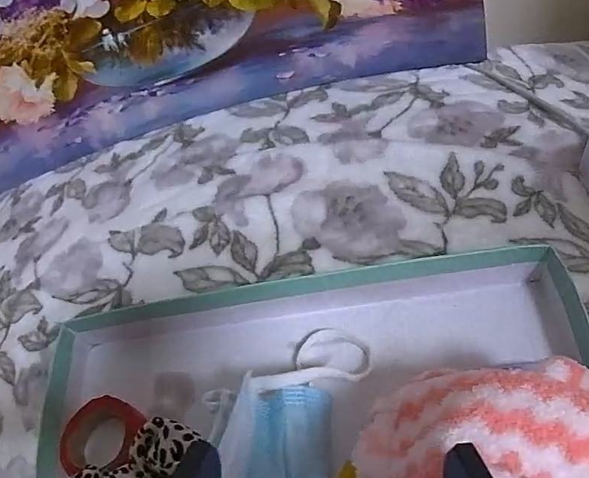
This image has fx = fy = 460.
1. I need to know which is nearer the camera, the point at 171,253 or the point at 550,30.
the point at 171,253
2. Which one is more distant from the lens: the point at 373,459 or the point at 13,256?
the point at 13,256
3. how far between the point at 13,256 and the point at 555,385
about 44.0 cm
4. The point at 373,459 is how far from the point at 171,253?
about 21.5 cm
